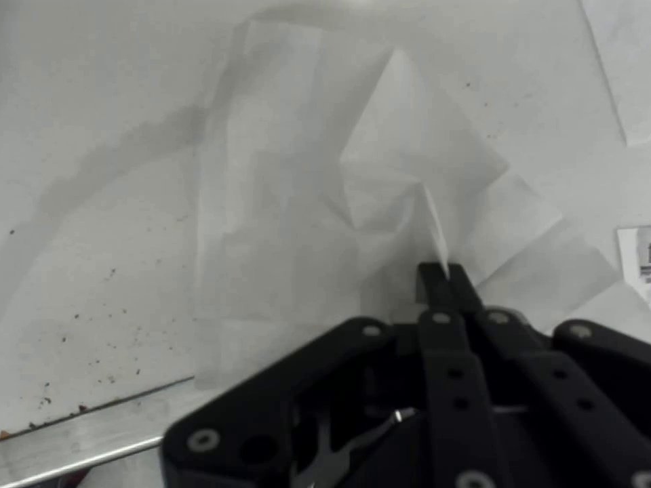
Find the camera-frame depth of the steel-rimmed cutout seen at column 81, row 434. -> 6.9in
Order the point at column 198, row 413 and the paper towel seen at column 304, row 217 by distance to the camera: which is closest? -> the point at column 198, row 413
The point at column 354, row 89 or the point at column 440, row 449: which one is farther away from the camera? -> the point at column 354, row 89
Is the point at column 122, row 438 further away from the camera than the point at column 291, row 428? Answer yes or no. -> yes
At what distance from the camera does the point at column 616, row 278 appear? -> 6.7in
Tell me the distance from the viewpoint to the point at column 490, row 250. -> 6.5in
